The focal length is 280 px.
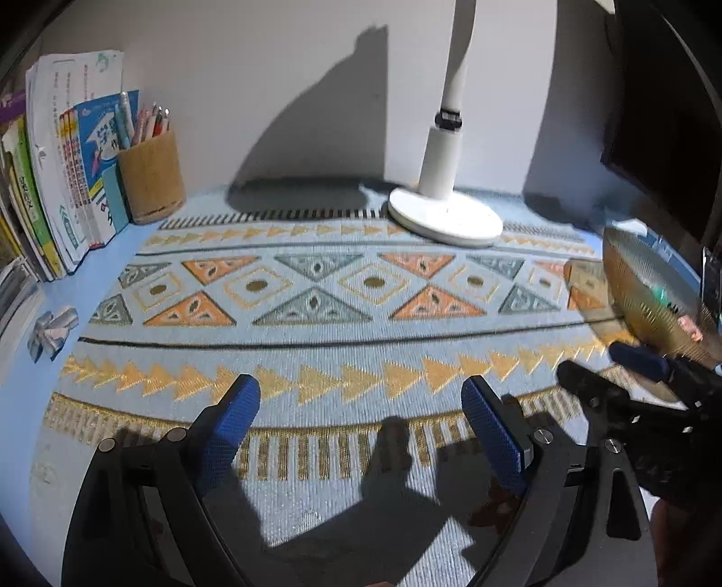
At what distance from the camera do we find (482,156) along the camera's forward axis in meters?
0.39

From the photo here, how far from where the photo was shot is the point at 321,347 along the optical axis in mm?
181

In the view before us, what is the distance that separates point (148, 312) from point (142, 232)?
18.4 cm

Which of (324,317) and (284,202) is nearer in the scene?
(324,317)

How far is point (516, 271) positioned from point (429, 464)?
0.781 ft

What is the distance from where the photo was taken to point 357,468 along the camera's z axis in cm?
12.3

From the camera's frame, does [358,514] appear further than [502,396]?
No

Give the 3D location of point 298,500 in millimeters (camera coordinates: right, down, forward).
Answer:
(-29, 97, 107)

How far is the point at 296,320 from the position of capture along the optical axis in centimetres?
19.7

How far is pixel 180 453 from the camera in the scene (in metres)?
0.06

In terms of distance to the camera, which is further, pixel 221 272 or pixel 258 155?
pixel 258 155

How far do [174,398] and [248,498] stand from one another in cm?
7.8

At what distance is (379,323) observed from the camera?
202mm

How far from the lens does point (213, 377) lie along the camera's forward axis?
154 millimetres

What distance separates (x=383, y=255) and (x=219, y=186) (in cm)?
30.1

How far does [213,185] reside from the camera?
373mm

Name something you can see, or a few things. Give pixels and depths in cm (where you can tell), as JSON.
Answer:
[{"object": "tan pen cup", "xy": [151, 179], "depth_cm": 27.6}, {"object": "table", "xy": [18, 370]}]

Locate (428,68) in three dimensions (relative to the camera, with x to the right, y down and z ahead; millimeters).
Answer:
(101, -336, 286)
